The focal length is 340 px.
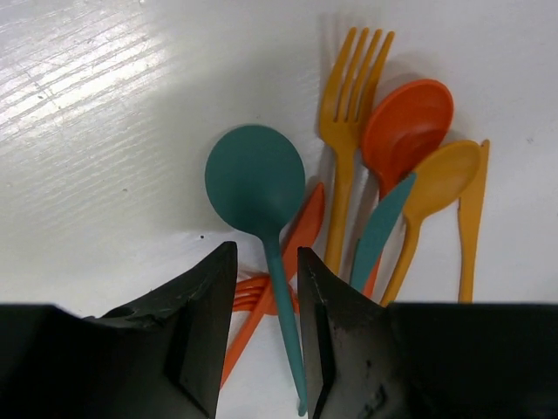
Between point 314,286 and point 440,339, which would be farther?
point 314,286

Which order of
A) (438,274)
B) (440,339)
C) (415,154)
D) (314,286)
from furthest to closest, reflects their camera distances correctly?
(438,274) > (415,154) > (314,286) > (440,339)

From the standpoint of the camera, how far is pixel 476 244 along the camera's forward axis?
19.8 centimetres

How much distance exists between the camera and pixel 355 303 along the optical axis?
8.2 cm

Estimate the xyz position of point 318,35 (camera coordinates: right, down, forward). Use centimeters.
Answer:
(1.5, -6.8, 13.0)

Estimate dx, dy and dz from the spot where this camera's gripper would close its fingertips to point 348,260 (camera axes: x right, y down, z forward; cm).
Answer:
(4.3, 0.9, 3.5)

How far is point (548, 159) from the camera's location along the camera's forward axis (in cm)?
18.3

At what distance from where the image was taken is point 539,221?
20.3 centimetres

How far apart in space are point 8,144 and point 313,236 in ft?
0.428

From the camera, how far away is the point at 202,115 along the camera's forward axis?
0.442 feet

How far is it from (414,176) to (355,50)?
0.185 ft

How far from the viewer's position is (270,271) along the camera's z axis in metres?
0.166

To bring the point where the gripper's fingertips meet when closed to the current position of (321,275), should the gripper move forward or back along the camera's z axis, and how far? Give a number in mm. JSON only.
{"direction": "back", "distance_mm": 46}

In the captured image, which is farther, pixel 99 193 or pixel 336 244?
pixel 336 244

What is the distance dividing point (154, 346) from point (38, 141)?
0.111m

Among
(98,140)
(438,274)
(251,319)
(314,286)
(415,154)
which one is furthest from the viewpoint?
(438,274)

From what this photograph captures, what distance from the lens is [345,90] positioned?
140 mm

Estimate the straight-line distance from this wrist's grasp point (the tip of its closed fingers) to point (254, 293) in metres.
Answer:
0.039

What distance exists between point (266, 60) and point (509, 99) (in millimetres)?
118

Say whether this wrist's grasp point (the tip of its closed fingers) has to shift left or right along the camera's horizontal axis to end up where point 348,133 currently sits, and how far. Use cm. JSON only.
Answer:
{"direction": "right", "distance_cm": 3.6}

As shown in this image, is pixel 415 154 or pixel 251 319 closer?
pixel 415 154

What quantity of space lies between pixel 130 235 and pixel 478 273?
0.202m

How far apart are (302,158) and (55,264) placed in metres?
0.119

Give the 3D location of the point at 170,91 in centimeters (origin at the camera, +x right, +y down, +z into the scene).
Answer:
(-4.1, -4.6, 12.8)

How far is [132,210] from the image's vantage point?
5.77 inches

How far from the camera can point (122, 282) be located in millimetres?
161

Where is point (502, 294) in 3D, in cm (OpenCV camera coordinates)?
(15.0, 5.5, 22.7)
